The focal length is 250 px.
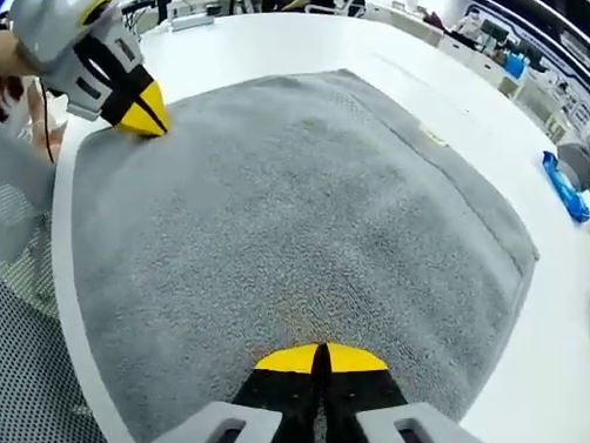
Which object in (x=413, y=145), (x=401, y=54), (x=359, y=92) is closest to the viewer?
(x=413, y=145)

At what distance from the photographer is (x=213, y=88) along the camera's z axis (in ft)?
0.804

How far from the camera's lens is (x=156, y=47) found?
35.7 cm

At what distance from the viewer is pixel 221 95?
0.234 metres

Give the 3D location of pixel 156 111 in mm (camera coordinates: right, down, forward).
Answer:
(-119, -95, 173)

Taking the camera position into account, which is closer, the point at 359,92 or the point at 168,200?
the point at 168,200

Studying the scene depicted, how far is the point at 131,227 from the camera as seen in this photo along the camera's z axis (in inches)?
5.43

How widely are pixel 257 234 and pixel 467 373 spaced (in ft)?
0.524

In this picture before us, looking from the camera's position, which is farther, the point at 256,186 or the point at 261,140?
the point at 261,140

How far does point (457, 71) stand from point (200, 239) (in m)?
0.849

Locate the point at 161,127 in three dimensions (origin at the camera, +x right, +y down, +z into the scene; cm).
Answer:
(-11.9, -8.4, 18.6)

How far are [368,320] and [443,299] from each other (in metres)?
0.057

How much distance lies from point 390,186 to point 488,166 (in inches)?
7.36

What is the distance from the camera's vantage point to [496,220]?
18.5cm

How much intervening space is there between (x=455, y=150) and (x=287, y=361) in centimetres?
27.9

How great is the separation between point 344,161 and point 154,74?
0.308 m

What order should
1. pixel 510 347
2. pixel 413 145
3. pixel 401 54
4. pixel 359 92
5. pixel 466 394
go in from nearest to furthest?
pixel 466 394 < pixel 510 347 < pixel 413 145 < pixel 359 92 < pixel 401 54

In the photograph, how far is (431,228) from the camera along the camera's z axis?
0.542 feet

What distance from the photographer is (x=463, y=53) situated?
5.368 ft

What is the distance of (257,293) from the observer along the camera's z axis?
126 millimetres

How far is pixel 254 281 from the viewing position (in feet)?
0.425

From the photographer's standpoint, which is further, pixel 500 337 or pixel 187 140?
pixel 187 140

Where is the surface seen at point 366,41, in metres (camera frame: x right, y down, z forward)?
(0.164, -0.450, 0.479)
